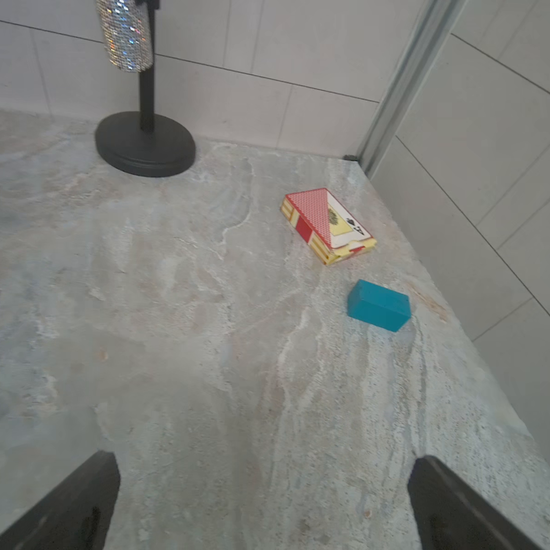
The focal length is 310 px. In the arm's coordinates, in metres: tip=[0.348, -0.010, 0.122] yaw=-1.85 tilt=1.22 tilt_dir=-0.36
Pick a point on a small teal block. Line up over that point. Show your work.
Small teal block: pixel (378, 306)
Spot straight below the gripper: (228, 518)
Offset right in the picture ~ 0.125 m
Offset up in the picture ~ 0.153 m
Picture right, in the arm's axes = (cos(yaw), sin(yaw)) = (cos(-1.85), sin(-1.85)) = (-0.276, -0.961)
Picture up, in the arm's axes = (-sin(yaw), cos(yaw)) = (0.961, -0.276)
Move = offset right * picture right + offset up * picture up = 0.125 * (-0.276, -0.961) + 0.153 * (0.961, -0.276) = (0.113, -0.162) m
Target = tip + move = (0.348, -0.010) + (0.113, -0.162) = (0.461, -0.172) m
Distance to move = sqrt(0.113**2 + (-0.162)**2) = 0.198 m
Lined up before the move (within 0.02 m)? 0.198 >= 0.02, so no
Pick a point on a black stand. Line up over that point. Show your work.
Black stand: pixel (143, 142)
Spot straight below the gripper: (228, 518)
Offset right in the picture ~ -0.138 m
Offset up in the picture ~ 0.343 m
Picture right, in the arm's axes = (cos(yaw), sin(yaw)) = (cos(-1.85), sin(-1.85)) = (-0.276, -0.961)
Picture up, in the arm's axes = (-sin(yaw), cos(yaw)) = (0.961, -0.276)
Move = offset right * picture right + offset up * picture up = -0.138 * (-0.276, -0.961) + 0.343 * (0.961, -0.276) = (0.368, 0.038) m
Target = tip + move = (0.348, -0.010) + (0.368, 0.038) = (0.716, 0.028) m
Distance to move = sqrt(0.368**2 + 0.038**2) = 0.370 m
Lined up before the move (within 0.02 m)? 0.370 >= 0.02, so no
